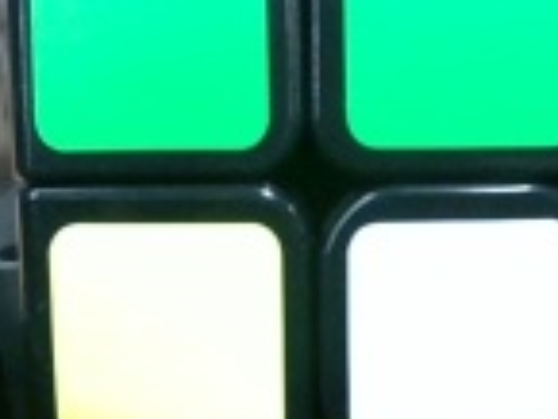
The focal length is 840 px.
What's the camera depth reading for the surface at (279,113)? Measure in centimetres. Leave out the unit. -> 6.7
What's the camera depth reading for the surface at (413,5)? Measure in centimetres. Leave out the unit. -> 6.4
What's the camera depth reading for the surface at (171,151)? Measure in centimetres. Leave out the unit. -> 6.8
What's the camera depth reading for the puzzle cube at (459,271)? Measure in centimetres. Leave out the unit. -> 6.7
